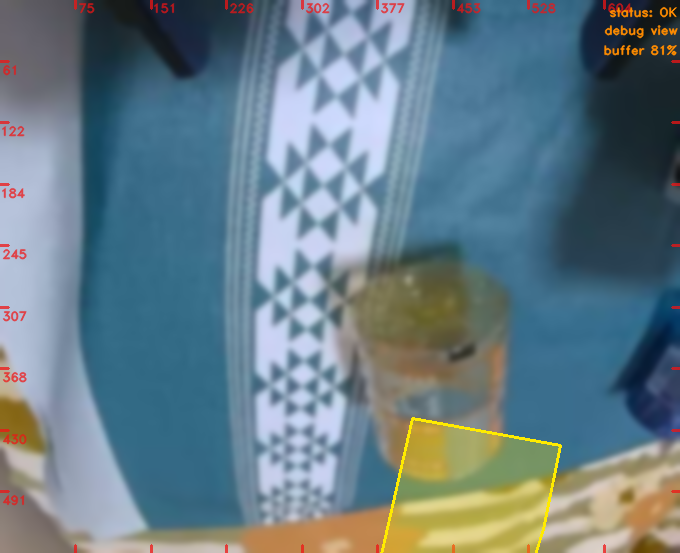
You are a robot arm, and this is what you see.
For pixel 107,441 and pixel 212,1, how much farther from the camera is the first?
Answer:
86 mm
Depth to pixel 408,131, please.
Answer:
157 mm
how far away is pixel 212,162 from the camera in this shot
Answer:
152 mm
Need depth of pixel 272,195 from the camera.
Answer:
162 mm
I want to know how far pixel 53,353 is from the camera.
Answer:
131 mm
